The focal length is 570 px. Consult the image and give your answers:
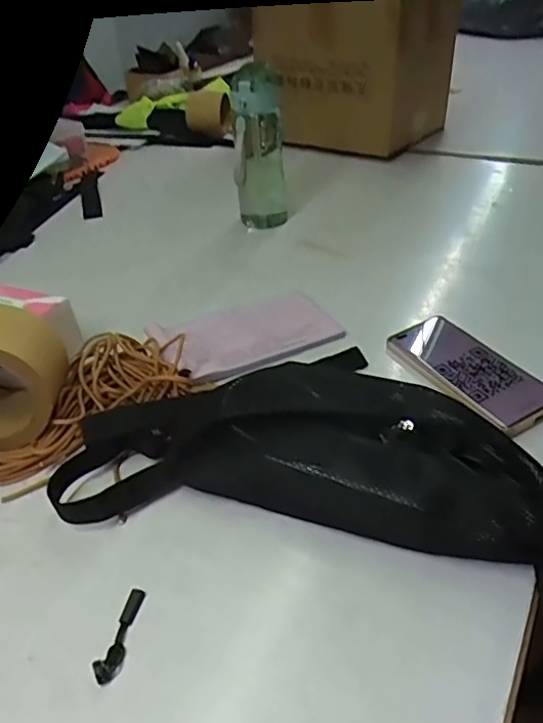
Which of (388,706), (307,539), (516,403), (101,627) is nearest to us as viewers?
(388,706)

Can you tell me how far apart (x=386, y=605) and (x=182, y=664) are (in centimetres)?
13.7

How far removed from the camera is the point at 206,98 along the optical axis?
1099 millimetres

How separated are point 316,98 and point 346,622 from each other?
93.3cm

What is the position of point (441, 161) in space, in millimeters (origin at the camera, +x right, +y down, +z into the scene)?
(301, -355, 1014)

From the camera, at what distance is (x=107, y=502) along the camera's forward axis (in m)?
0.43

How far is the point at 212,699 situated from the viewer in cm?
34.3

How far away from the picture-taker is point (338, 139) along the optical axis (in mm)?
1093

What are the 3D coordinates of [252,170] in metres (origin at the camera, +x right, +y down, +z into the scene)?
(-0.026, -0.266, 0.796)

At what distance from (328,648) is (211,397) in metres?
0.22

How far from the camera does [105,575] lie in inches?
16.14

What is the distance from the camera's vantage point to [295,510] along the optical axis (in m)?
0.43

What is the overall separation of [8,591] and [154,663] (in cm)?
12.3

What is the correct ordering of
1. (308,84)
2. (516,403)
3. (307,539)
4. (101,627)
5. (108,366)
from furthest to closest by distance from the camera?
1. (308,84)
2. (108,366)
3. (516,403)
4. (307,539)
5. (101,627)

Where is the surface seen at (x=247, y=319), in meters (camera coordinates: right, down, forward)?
(-0.027, -0.047, 0.634)

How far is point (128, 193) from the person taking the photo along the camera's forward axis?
36.03 inches

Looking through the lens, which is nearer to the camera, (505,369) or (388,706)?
(388,706)

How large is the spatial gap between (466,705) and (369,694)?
0.06m

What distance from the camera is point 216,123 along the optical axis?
1109 mm

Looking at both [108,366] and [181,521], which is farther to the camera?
[108,366]

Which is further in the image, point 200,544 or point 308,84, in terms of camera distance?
point 308,84

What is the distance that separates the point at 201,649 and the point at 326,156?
936mm

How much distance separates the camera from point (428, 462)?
387 millimetres
